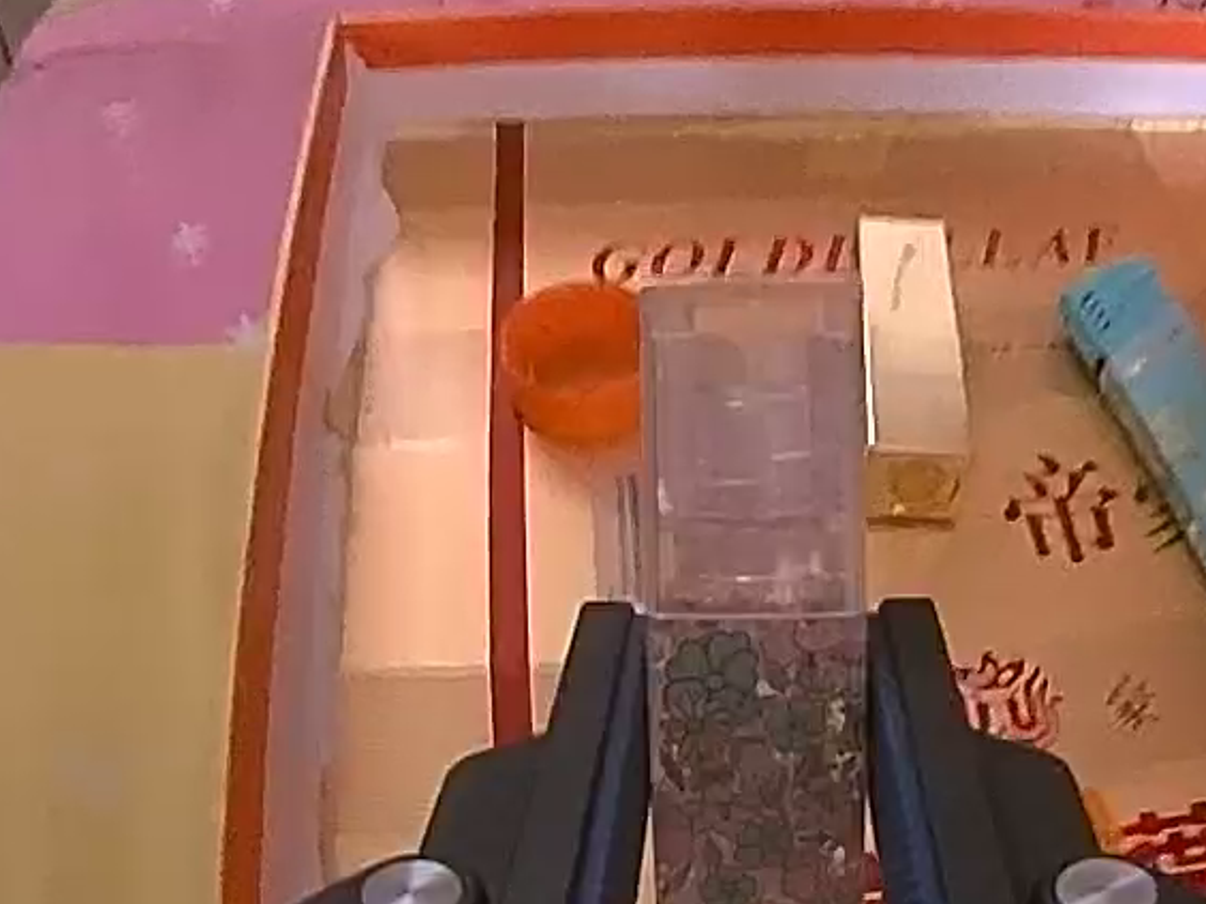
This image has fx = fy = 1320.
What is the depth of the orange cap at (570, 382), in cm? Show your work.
True size ≈ 3.3 cm
Opposite edges: (570, 281), (570, 456)
Size in the image = 456 - 281 = 175 px
Depth = focal length × true size / size in the image = 1320 × 3.3 / 175 = 24.9 cm
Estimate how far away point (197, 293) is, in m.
0.252
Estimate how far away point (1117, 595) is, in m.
0.220
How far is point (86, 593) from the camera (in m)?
0.203
